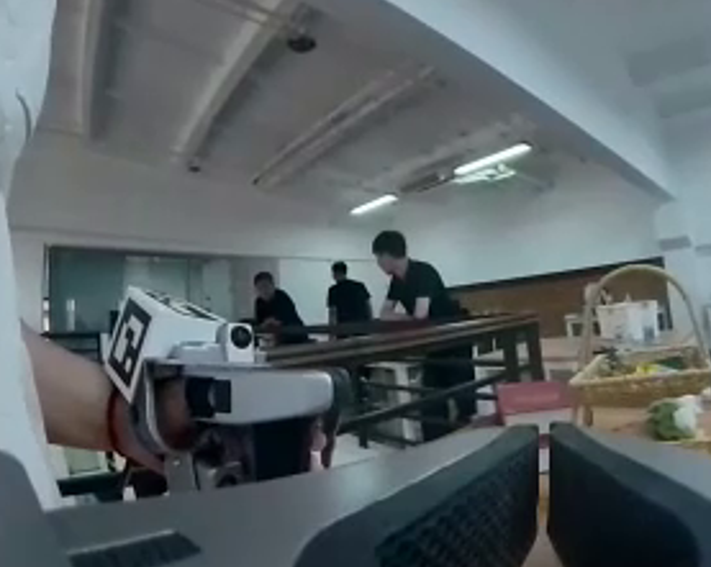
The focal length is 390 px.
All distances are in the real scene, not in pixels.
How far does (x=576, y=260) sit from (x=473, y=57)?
4.332 meters

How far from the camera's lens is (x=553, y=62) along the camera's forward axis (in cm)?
196.7

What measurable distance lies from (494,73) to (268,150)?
503.8cm

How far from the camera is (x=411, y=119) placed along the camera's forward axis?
4764 millimetres

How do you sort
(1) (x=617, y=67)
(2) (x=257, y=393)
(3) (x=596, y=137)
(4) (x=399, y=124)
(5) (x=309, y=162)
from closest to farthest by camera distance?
(2) (x=257, y=393)
(3) (x=596, y=137)
(1) (x=617, y=67)
(4) (x=399, y=124)
(5) (x=309, y=162)

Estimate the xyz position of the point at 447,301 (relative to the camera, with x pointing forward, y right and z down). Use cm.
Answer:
(239.1, 55.2, 11.7)

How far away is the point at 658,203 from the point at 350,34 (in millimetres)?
4093

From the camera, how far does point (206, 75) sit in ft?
14.457

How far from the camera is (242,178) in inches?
269.21

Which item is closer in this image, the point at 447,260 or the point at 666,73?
the point at 666,73

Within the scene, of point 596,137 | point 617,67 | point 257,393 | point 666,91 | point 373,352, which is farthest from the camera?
point 666,91

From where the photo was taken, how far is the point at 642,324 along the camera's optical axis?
1.607 meters

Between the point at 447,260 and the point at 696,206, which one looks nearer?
the point at 696,206

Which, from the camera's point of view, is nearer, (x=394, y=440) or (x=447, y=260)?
(x=394, y=440)

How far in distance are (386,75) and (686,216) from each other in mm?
3984

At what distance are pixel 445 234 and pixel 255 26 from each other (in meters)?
4.141

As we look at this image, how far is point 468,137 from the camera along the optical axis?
5017 millimetres

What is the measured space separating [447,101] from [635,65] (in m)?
2.219

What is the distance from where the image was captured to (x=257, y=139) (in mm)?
5768

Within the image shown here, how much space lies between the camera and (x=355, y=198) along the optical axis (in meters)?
6.961

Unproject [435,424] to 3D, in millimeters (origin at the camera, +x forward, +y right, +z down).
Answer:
(2510, 466, 929)

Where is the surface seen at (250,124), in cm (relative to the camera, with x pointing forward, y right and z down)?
(531.6, -150.2, -204.0)

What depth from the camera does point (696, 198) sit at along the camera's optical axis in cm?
334.9
